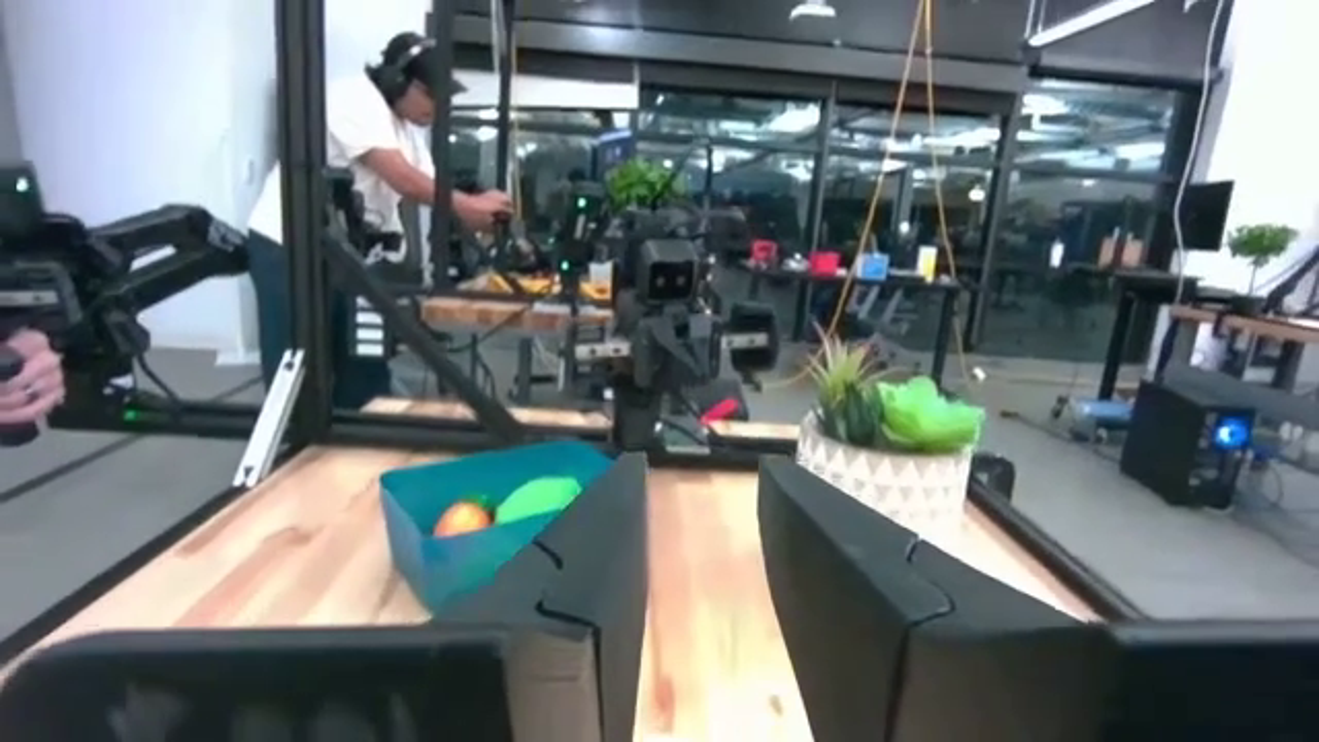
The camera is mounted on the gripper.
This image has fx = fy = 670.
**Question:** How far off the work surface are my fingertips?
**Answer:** 24.7 centimeters.

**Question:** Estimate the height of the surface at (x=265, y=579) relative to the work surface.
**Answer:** 0.0 centimeters.

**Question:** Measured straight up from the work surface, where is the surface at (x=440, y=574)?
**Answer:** 3.6 centimeters.

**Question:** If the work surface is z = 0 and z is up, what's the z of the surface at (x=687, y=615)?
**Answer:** 0.0 centimeters.

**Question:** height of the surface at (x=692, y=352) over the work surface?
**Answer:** 16.4 centimeters.

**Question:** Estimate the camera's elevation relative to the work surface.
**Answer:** 29.1 centimeters.

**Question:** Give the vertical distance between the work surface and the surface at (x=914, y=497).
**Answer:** 9.7 centimeters.

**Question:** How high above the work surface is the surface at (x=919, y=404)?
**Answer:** 15.4 centimeters.

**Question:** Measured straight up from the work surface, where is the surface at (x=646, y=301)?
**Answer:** 19.9 centimeters.

